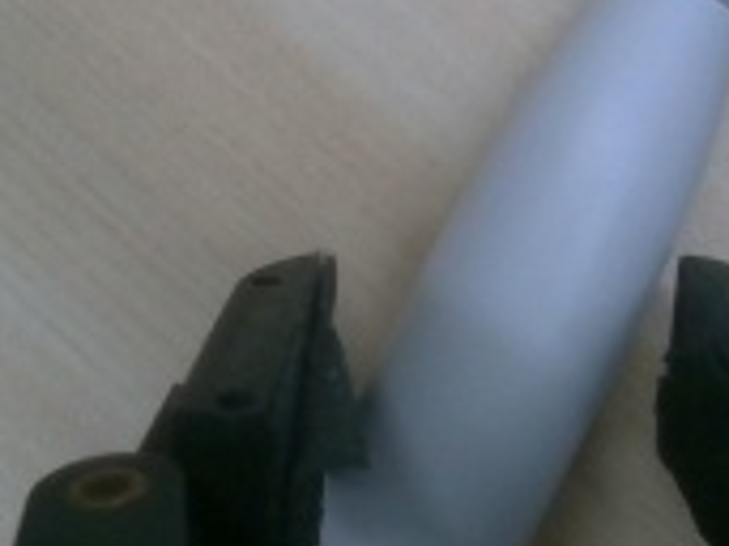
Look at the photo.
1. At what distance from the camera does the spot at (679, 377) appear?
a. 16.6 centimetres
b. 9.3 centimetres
b
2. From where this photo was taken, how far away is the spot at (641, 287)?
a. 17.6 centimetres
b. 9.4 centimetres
b
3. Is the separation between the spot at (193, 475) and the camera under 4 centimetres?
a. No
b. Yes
a
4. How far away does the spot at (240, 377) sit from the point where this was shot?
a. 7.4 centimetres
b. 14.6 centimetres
a
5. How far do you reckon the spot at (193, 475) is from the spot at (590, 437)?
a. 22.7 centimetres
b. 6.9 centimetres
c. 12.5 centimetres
b
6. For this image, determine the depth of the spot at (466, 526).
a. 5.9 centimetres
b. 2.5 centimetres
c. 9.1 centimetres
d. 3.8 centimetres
c
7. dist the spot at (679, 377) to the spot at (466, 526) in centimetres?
2.6 centimetres
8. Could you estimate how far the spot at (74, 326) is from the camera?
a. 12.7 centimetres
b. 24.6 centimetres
a
